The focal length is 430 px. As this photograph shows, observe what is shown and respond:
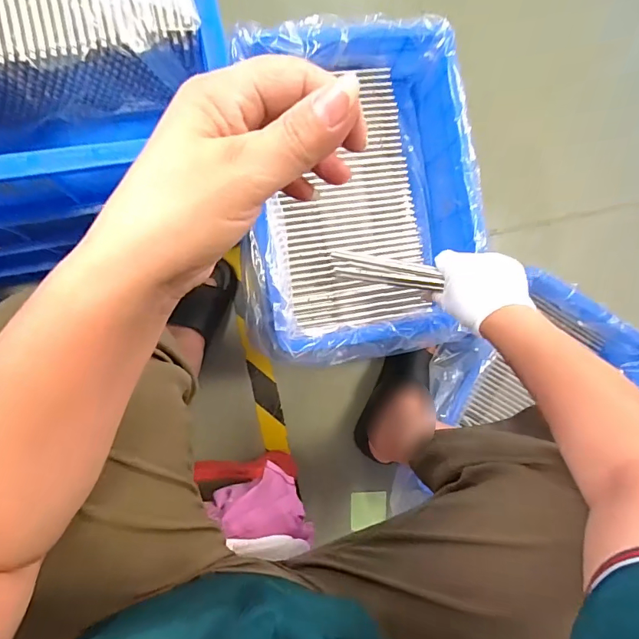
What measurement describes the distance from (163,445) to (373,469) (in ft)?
1.688

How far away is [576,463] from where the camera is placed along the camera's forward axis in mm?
349

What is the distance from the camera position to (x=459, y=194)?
60.5 cm

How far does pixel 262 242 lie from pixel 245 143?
0.367 metres

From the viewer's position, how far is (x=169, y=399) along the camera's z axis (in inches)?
13.86

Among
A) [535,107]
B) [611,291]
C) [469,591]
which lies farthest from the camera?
[611,291]

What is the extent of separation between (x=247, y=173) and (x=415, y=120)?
0.600 metres

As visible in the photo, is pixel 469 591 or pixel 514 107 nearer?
pixel 469 591

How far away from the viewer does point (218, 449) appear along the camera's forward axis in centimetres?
70.5

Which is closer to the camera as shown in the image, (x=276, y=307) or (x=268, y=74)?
(x=268, y=74)

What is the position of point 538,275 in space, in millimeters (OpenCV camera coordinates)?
(354, -72, 713)

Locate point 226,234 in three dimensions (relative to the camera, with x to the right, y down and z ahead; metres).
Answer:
(-0.038, -0.035, 0.178)

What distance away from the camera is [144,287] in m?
0.178

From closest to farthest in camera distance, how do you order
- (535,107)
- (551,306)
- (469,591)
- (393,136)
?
(469,591) < (393,136) < (551,306) < (535,107)

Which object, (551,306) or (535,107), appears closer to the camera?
(551,306)

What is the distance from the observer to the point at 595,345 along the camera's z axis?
0.808 meters

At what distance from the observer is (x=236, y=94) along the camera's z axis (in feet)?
0.575

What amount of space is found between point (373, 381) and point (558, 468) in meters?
0.419

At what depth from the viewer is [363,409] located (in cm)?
78.8

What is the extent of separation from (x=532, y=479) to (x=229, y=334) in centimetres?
50.6

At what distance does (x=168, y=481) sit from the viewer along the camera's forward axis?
342 mm

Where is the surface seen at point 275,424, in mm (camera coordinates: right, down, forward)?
(-77, 181, 744)

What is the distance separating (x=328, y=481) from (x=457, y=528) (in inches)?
15.65
